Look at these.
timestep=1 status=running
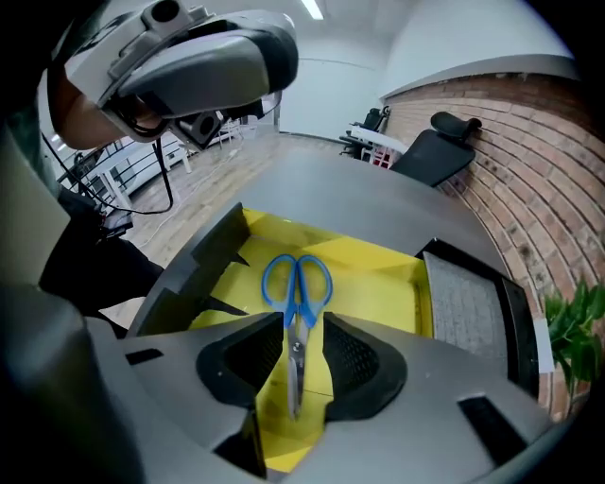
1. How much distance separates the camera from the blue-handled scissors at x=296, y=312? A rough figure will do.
About 129mm.
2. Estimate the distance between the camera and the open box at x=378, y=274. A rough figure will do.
About 156mm.
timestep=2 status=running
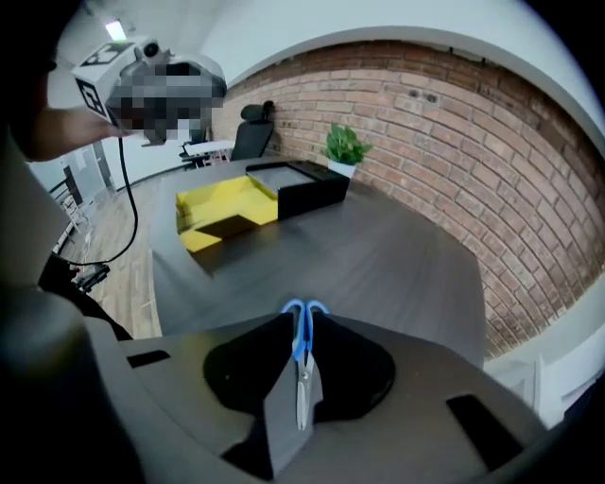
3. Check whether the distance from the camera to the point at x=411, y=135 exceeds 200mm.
Yes.
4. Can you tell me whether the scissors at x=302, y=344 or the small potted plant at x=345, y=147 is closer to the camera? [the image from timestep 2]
The scissors.
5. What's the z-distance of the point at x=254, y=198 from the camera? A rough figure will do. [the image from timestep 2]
About 369mm.
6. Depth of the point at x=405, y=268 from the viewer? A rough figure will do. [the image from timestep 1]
About 140mm.
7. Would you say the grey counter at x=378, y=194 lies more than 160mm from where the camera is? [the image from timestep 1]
Yes.
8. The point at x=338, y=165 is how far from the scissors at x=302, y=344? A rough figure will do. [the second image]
About 493mm.
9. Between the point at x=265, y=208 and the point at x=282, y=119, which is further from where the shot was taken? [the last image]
The point at x=282, y=119.
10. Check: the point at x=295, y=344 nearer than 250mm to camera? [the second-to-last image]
Yes.
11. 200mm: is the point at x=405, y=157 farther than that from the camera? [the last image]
Yes.
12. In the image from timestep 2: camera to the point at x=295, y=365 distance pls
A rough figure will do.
About 137mm.
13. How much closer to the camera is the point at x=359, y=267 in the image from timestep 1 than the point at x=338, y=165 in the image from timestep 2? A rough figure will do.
277mm.
